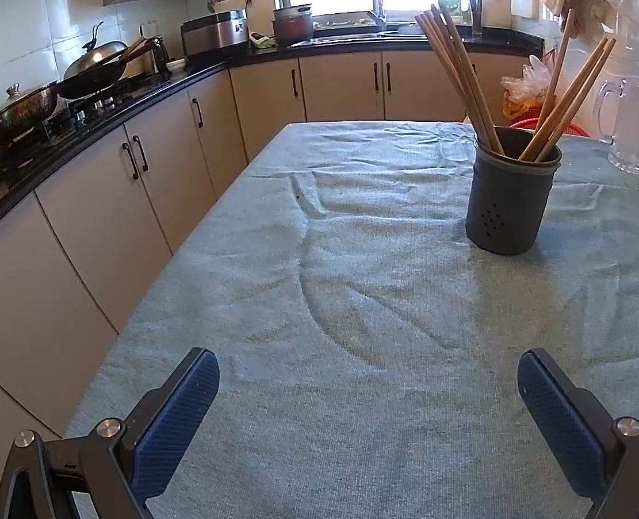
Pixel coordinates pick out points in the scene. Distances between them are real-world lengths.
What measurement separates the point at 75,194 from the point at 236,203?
67.2cm

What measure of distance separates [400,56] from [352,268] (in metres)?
1.329

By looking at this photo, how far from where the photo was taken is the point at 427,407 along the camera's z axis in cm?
20.3

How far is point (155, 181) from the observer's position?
1121 millimetres

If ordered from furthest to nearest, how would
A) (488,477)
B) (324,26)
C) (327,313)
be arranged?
(324,26)
(327,313)
(488,477)

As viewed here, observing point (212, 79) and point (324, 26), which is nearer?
point (212, 79)

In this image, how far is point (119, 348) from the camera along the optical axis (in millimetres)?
269

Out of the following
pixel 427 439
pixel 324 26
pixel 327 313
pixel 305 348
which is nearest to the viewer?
pixel 427 439

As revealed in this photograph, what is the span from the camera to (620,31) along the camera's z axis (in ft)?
1.682

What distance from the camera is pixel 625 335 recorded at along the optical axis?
202 millimetres

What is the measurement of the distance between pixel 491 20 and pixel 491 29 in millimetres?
56

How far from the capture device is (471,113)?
25.6 centimetres

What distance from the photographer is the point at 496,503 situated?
0.472 ft

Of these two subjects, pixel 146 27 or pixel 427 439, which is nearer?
pixel 427 439

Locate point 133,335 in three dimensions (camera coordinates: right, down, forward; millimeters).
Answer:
(-167, 68, 279)

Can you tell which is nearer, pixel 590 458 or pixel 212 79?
pixel 590 458

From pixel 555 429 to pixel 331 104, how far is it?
5.281 ft

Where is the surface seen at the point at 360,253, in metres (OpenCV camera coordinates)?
(0.039, -0.006, 0.330)

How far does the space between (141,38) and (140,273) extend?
0.849m

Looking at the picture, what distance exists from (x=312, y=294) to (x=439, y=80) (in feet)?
4.527

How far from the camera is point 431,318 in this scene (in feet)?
0.851

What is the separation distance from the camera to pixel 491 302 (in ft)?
0.854

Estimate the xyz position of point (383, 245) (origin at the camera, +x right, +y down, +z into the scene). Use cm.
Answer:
(6.1, -1.4, 33.5)
